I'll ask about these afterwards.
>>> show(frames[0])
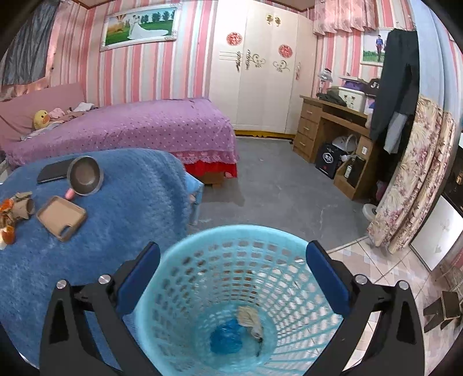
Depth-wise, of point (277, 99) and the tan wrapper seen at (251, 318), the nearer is the tan wrapper seen at (251, 318).
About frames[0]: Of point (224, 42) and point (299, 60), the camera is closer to point (224, 42).
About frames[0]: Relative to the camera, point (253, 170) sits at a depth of 159cm.
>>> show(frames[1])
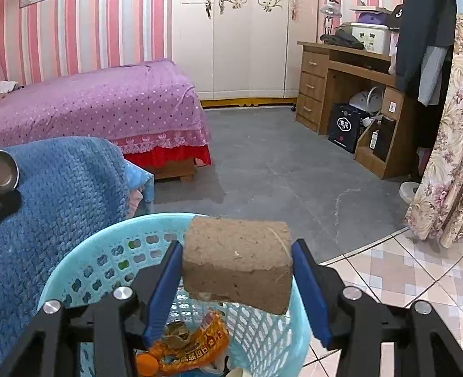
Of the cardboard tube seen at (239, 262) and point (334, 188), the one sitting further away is point (334, 188).
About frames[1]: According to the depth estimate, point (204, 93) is 238cm from the camera.
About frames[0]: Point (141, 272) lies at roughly 8cm from the camera.
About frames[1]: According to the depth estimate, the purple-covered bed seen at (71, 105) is 92cm from the camera.
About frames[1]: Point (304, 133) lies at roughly 196cm from the camera.
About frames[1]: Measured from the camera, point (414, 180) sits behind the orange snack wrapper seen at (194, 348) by 98cm.
